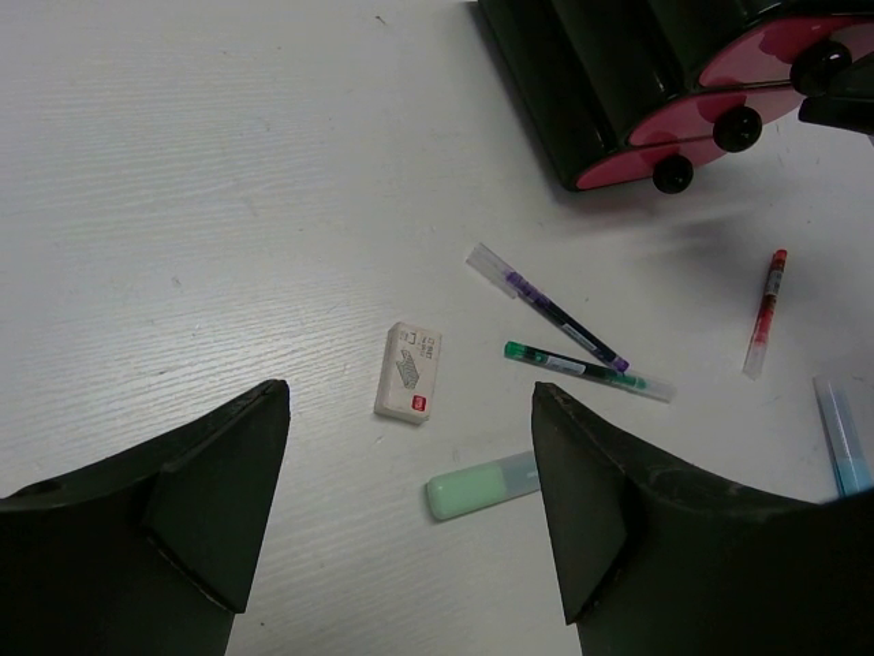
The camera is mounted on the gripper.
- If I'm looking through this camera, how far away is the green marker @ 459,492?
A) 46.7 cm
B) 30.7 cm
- B
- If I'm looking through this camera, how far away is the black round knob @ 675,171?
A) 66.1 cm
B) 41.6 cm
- B
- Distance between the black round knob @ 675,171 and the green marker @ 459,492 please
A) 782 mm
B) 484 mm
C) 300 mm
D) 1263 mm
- C
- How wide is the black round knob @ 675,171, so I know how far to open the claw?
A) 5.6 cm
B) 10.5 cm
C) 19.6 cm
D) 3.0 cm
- D
